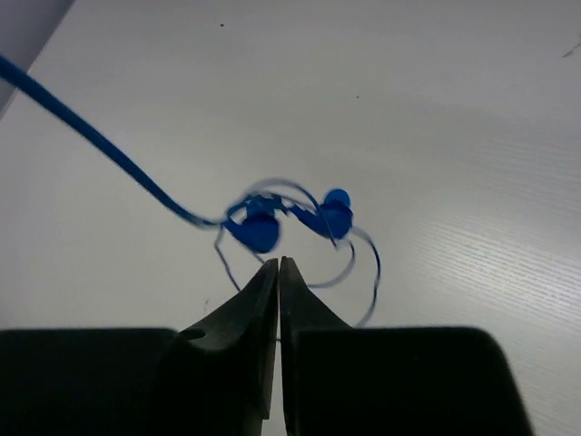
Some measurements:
What's the additional depth of point (x=69, y=204) compared with point (x=377, y=160)? Reply in plain English.
Depth difference is 9.3 centimeters.
depth from camera for point (x=79, y=296)
Reply in plain English.
Its depth is about 36.4 centimeters.
Point (x=69, y=204) from point (x=79, y=296), distance? Reply in plain English.
11.2 centimeters or so.
How far does the camera sit from point (x=145, y=89)? Reply in plain English.
Looks like 43.2 centimeters.
what is distance of point (x=107, y=22) to the camera
Reply in plain English.
Point (x=107, y=22) sits about 50.0 centimeters away.
